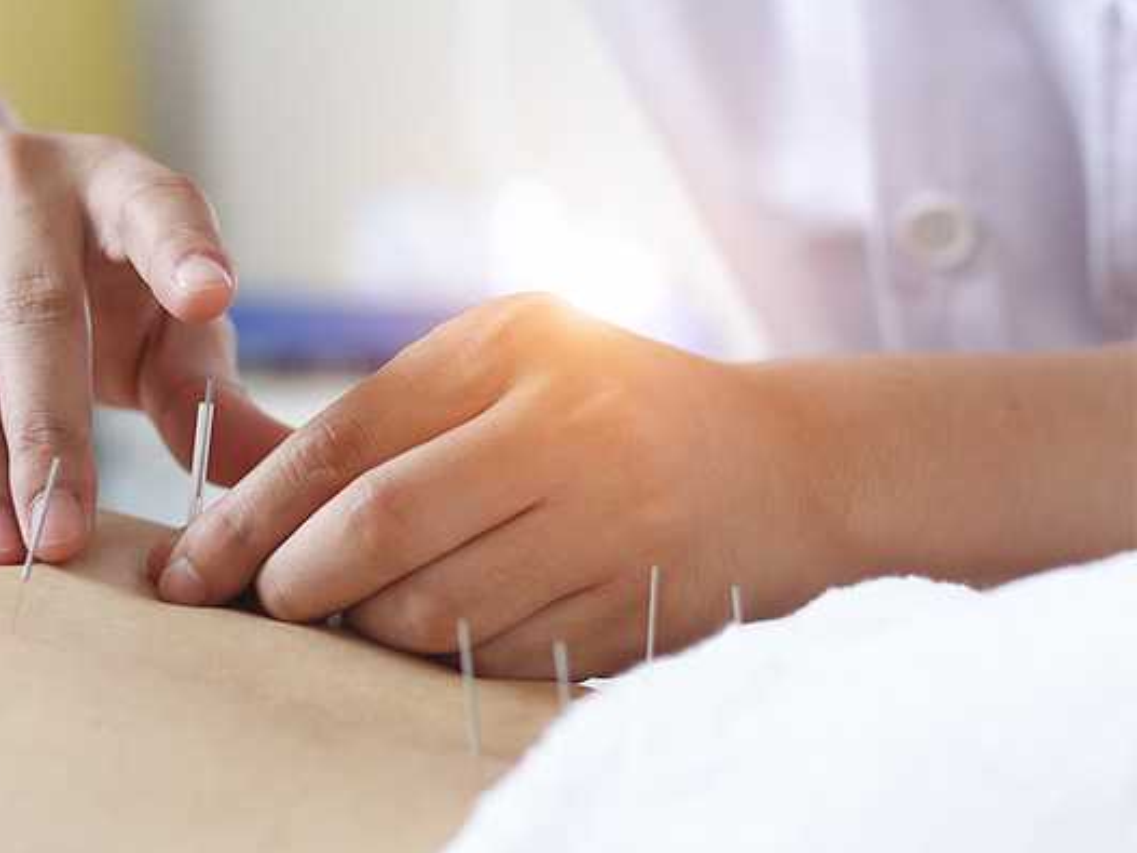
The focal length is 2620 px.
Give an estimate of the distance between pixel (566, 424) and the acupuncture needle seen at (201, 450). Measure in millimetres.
91 mm.
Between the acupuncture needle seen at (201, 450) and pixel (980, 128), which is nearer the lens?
The acupuncture needle seen at (201, 450).
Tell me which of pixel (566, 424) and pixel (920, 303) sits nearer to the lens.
Pixel (566, 424).
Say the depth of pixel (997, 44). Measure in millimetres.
778 mm.
